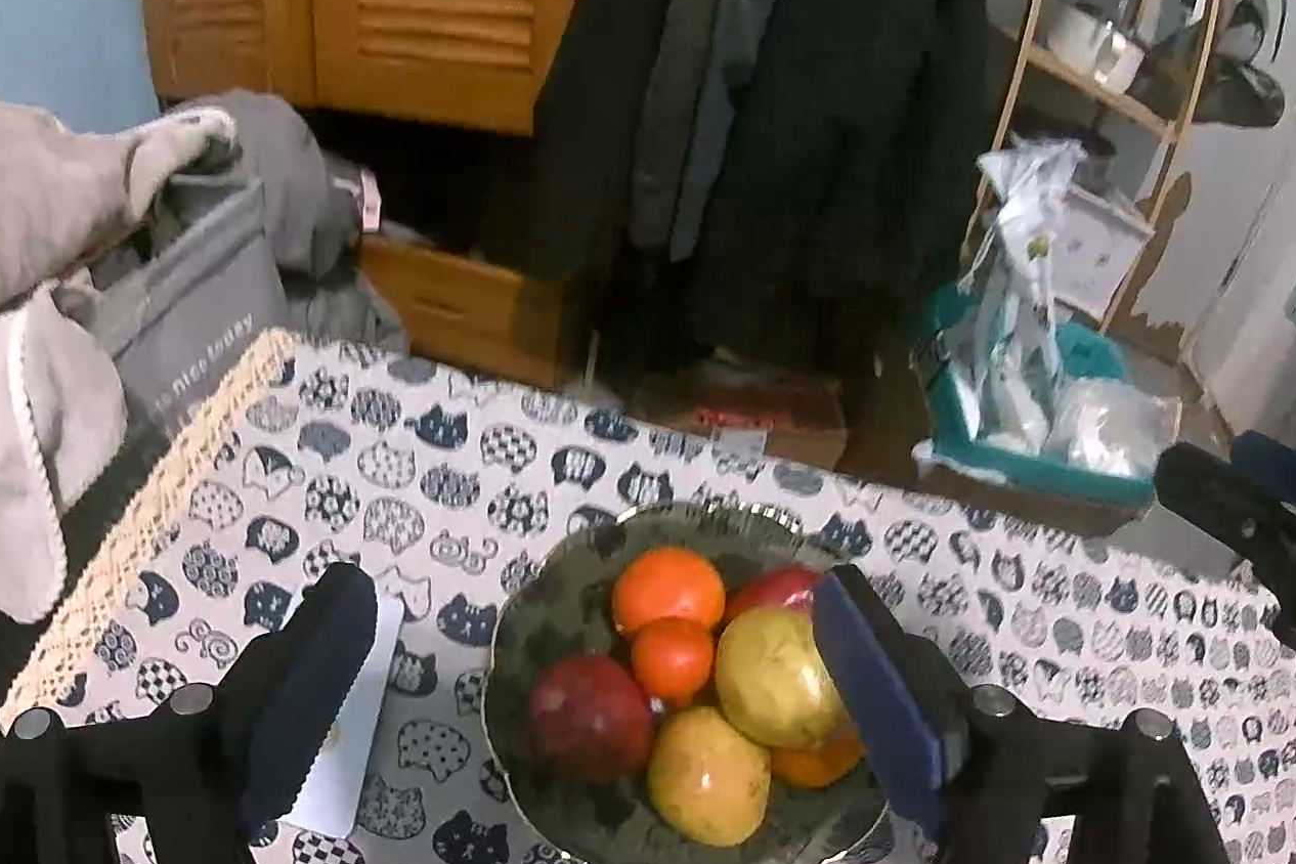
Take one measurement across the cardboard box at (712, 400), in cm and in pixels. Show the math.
Physical size ~ 29.7 cm
Endpoints: (640, 386), (846, 428)
Size in pixels = sqrt((846 - 640)**2 + (428 - 386)**2) = 210 px
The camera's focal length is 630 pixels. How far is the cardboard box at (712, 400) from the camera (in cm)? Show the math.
Depth = focal length * physical size / size in pixels = 630 * 29.7 / 210 = 89.1 cm
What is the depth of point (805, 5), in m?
0.439
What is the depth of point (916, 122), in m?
0.523
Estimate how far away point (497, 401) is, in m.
0.469
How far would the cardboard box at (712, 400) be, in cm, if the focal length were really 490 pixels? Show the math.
Depth = focal length * physical size / size in pixels = 490 * 29.7 / 210 = 69.3 cm
